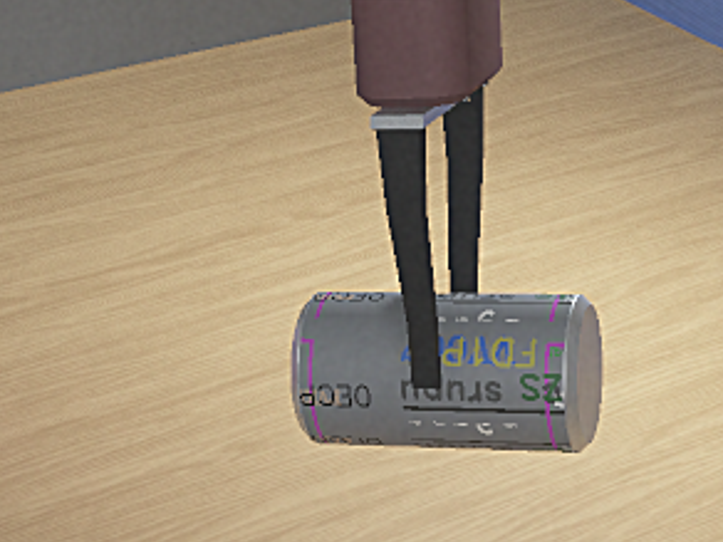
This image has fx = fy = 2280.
Give the 3D distance separating the can at [486, 372] and pixel [305, 35].
Answer:
803 mm
depth from camera for pixel [407, 122]
Answer:
893 mm
how far between pixel [268, 243] and pixel [68, 112]
Answer:
209 mm
